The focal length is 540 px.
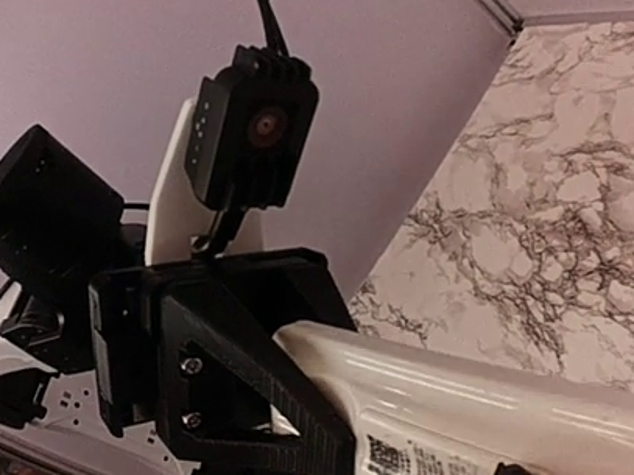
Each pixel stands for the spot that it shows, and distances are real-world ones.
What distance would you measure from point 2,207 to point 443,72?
73.5 centimetres

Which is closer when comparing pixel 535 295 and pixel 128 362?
pixel 128 362

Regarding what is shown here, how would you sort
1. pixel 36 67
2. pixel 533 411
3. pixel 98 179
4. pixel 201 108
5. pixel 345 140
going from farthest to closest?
pixel 345 140 > pixel 36 67 > pixel 98 179 > pixel 201 108 > pixel 533 411

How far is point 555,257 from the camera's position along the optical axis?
510 mm

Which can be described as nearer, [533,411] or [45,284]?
[533,411]

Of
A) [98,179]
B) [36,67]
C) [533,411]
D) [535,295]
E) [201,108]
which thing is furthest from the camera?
[36,67]

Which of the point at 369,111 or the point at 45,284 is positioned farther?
the point at 369,111

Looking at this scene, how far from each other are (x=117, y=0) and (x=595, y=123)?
61.8cm

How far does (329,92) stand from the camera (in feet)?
2.505

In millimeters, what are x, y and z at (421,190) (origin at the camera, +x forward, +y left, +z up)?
(843, -166, 74)

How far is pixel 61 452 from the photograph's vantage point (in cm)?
75.4

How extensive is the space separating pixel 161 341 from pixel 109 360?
0.024 m

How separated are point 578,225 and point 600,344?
138mm

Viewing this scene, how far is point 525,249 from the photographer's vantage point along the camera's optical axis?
0.552m

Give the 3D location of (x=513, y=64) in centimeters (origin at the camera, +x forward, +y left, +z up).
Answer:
(73.5, -29.3, 25.5)

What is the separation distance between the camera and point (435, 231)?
27.63 inches

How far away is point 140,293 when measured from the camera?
7.19 inches

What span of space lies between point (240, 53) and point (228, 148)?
3.2 cm

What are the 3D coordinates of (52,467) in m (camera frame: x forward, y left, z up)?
(0.744, 0.425, -0.376)

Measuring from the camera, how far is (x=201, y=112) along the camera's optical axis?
0.173 metres

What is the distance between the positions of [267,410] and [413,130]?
27.25 inches

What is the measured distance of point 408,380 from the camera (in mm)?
126

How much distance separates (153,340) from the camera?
0.183 metres
